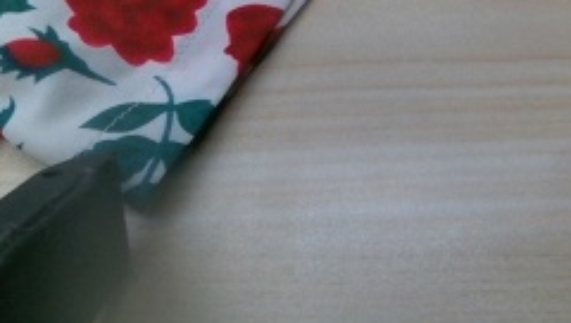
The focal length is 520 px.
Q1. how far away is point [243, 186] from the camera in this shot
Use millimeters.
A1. 104 millimeters

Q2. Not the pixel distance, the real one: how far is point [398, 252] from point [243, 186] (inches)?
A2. 1.3 inches

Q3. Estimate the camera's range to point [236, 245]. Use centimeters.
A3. 9.9 centimeters

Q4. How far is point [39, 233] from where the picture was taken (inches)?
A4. 2.6 inches

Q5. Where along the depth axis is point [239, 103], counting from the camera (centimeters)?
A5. 11.2 centimeters

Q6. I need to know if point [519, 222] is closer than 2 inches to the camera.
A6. Nope

